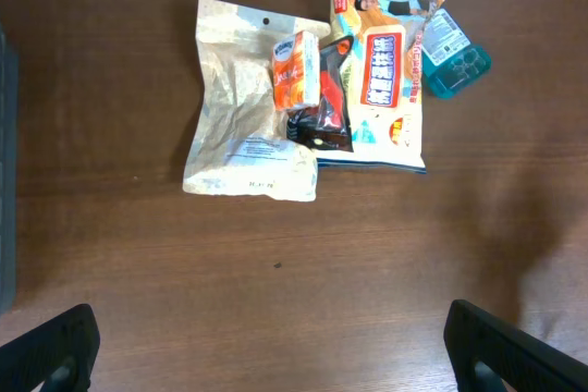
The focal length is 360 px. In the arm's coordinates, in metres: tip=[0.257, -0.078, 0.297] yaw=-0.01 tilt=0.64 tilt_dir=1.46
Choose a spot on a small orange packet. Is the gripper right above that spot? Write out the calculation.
Small orange packet: pixel (298, 65)
Where the gripper would land: (250, 275)
Gap right in the picture ~ 0.043 m
Gap up in the picture ~ 0.215 m
Picture right, in the arm's axes = (cos(yaw), sin(yaw)) = (cos(-0.01), sin(-0.01)) = (1.000, -0.010)
Picture up, in the arm's axes = (-sin(yaw), cos(yaw)) = (0.010, 1.000)
Move = gap right * picture right + gap up * picture up = 0.043 * (1.000, -0.010) + 0.215 * (0.010, 1.000) = (0.045, 0.215) m
Goal = tip + move = (0.257, -0.078) + (0.045, 0.215) = (0.302, 0.137) m
Distance to move = sqrt(0.045**2 + 0.215**2) = 0.220 m
Lined up (within 0.02 m)? 0.220 >= 0.02, so no
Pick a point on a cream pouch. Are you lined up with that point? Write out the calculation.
Cream pouch: pixel (246, 131)
Where the gripper would land: (250, 275)
Gap right in the picture ~ -0.009 m
Gap up in the picture ~ 0.156 m
Picture right, in the arm's axes = (cos(yaw), sin(yaw)) = (cos(-0.01), sin(-0.01)) = (1.000, -0.010)
Picture up, in the arm's axes = (-sin(yaw), cos(yaw)) = (0.010, 1.000)
Move = gap right * picture right + gap up * picture up = -0.009 * (1.000, -0.010) + 0.156 * (0.010, 1.000) = (-0.007, 0.156) m
Goal = tip + move = (0.257, -0.078) + (-0.007, 0.156) = (0.250, 0.078) m
Distance to move = sqrt((-0.007)**2 + 0.156**2) = 0.156 m
Lined up (within 0.02 m)? 0.156 >= 0.02, so no
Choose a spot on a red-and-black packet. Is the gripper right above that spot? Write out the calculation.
Red-and-black packet: pixel (328, 104)
Where the gripper would land: (250, 275)
Gap right in the picture ~ 0.081 m
Gap up in the picture ~ 0.188 m
Picture right, in the arm's axes = (cos(yaw), sin(yaw)) = (cos(-0.01), sin(-0.01)) = (1.000, -0.010)
Picture up, in the arm's axes = (-sin(yaw), cos(yaw)) = (0.010, 1.000)
Move = gap right * picture right + gap up * picture up = 0.081 * (1.000, -0.010) + 0.188 * (0.010, 1.000) = (0.083, 0.187) m
Goal = tip + move = (0.257, -0.078) + (0.083, 0.187) = (0.340, 0.109) m
Distance to move = sqrt(0.083**2 + 0.187**2) = 0.205 m
Lined up (within 0.02 m)? 0.205 >= 0.02, so no
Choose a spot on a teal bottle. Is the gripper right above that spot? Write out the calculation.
Teal bottle: pixel (455, 63)
Where the gripper would land: (250, 275)
Gap right in the picture ~ 0.240 m
Gap up in the picture ~ 0.250 m
Picture right, in the arm's axes = (cos(yaw), sin(yaw)) = (cos(-0.01), sin(-0.01)) = (1.000, -0.010)
Picture up, in the arm's axes = (-sin(yaw), cos(yaw)) = (0.010, 1.000)
Move = gap right * picture right + gap up * picture up = 0.240 * (1.000, -0.010) + 0.250 * (0.010, 1.000) = (0.242, 0.248) m
Goal = tip + move = (0.257, -0.078) + (0.242, 0.248) = (0.499, 0.170) m
Distance to move = sqrt(0.242**2 + 0.248**2) = 0.347 m
Lined up (within 0.02 m)? 0.347 >= 0.02, so no
